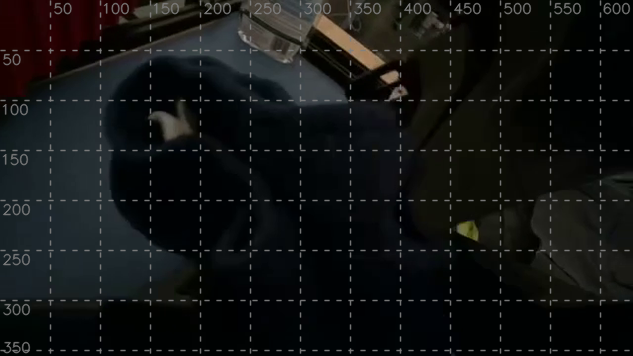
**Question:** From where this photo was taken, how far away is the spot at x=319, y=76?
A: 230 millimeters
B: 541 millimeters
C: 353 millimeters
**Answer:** B

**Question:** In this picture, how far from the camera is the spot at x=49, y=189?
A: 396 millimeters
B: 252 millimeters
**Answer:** B

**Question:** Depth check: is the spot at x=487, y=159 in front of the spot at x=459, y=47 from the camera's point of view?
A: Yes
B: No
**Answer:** A

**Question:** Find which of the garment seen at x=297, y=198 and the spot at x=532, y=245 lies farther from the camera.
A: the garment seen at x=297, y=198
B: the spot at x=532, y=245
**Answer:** B

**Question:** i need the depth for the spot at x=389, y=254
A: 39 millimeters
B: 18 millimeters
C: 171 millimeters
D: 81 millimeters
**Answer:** D

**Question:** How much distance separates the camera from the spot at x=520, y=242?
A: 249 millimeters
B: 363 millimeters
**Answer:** B

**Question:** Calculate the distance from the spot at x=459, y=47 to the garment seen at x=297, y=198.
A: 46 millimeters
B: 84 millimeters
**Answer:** B

